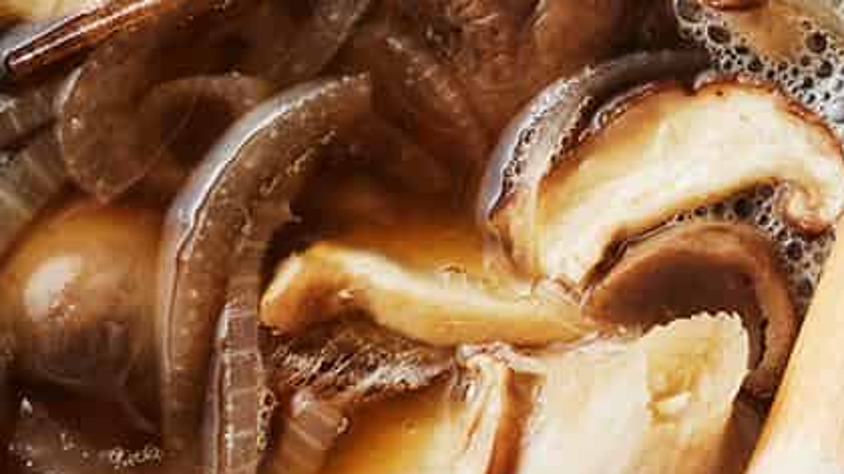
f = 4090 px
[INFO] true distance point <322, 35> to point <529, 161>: 2 centimetres
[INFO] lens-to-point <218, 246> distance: 32 centimetres
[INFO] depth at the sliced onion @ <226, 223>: 32 centimetres
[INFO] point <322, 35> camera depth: 32 centimetres
